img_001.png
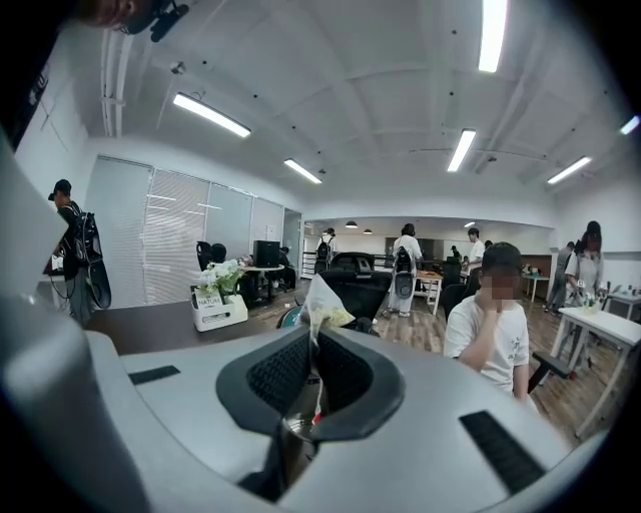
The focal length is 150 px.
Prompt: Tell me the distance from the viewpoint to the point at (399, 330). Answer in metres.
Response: From the lens, the point at (399, 330) is about 1.95 meters away.

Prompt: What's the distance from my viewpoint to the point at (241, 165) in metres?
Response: The z-distance from the camera to the point at (241, 165) is 3.06 meters.

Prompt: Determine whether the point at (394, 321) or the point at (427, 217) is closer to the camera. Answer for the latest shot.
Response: From the camera's viewpoint, the closer of the point at (394, 321) and the point at (427, 217) is the point at (394, 321).

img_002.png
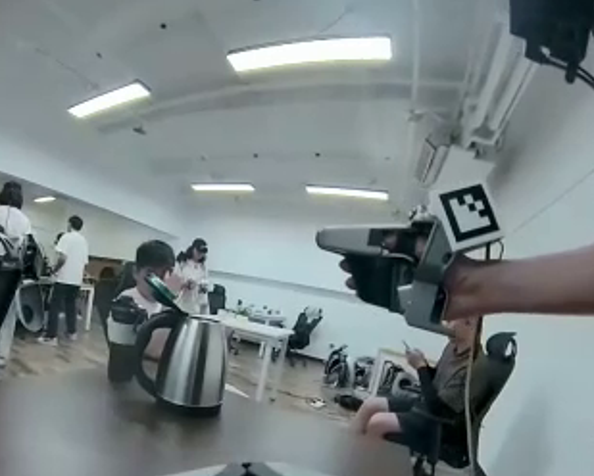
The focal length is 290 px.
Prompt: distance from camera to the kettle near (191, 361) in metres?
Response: The kettle near (191, 361) lies at roughly 0.52 meters from the camera.

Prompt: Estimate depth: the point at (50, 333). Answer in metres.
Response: In camera coordinates, the point at (50, 333) has a depth of 2.88 meters.

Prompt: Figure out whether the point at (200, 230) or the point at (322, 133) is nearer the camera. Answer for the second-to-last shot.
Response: The nearer to the camera, of the point at (322, 133) and the point at (200, 230), is the point at (200, 230).

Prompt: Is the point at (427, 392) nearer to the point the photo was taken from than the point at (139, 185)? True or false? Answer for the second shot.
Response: true

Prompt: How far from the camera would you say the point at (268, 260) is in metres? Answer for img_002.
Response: The distance from the camera to the point at (268, 260) comes out to 5.79 meters.

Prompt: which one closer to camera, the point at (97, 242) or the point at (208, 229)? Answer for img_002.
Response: Of the two, the point at (97, 242) and the point at (208, 229), the one nearest the camera is the point at (97, 242).

